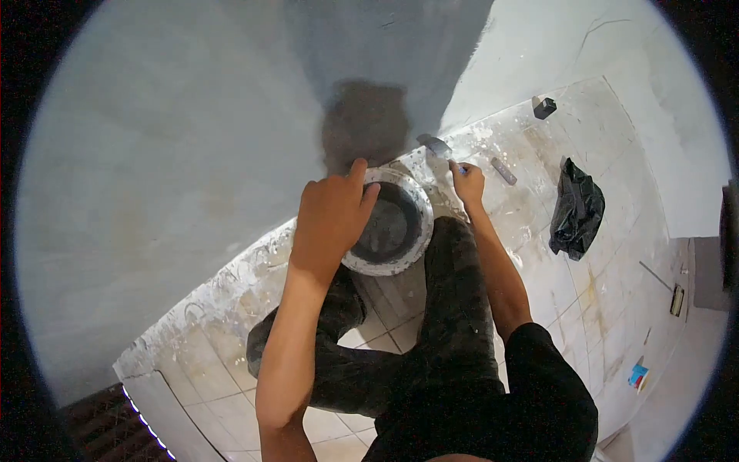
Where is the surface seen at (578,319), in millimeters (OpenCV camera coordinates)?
(913, 364, 724)

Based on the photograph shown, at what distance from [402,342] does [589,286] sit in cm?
89.0

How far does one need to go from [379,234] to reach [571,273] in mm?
833

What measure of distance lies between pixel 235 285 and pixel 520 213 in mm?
1135

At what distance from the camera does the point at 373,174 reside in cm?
62.6

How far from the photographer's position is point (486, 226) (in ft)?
1.50

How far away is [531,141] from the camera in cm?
76.3

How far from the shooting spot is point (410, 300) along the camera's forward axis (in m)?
0.79

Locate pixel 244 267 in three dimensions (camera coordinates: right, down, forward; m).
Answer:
(-0.512, 0.114, 0.817)

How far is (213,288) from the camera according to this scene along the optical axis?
804 millimetres

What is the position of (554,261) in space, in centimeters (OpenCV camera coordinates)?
(72.4, 9.2, 75.5)

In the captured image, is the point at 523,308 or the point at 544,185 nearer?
the point at 523,308

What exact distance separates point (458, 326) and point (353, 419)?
0.68m

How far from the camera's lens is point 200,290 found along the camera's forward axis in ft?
2.60

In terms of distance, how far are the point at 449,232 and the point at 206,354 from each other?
43.94 inches

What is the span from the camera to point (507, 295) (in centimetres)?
37.9

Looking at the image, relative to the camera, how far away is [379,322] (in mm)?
793

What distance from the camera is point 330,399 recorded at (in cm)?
34.3

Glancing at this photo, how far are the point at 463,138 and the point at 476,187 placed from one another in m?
0.41
